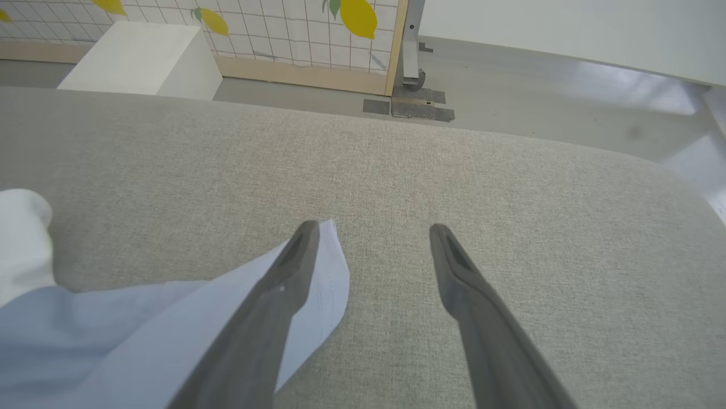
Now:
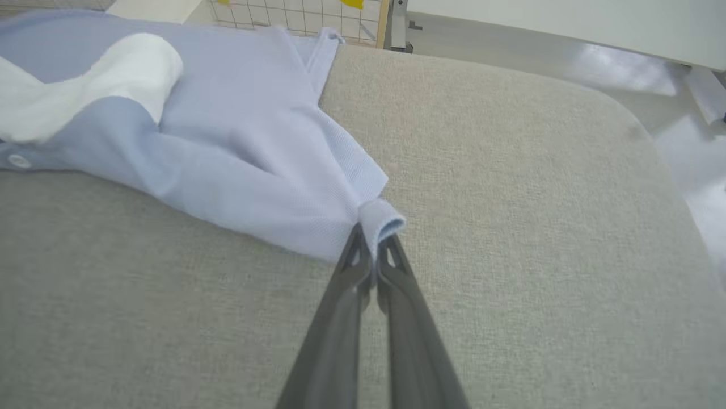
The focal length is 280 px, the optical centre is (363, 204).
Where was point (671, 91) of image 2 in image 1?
[691, 109]
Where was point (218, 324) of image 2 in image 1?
out of view
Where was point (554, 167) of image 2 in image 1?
[651, 308]
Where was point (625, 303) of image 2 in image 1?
out of view
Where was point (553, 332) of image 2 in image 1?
out of view
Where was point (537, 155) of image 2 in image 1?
[630, 293]
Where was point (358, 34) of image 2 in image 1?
[368, 64]
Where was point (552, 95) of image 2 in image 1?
[628, 190]
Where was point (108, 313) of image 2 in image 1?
out of view
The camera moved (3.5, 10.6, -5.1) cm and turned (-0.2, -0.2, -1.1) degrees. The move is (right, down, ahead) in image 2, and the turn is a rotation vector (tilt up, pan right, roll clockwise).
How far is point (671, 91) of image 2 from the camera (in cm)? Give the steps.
Same point in image 1: (691, 109)
Lens distortion: too large to triangulate
Depth: about 91.5 cm
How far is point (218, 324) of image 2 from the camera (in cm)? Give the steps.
Same point in image 1: out of view, so can't triangulate
Depth: about 15.2 cm
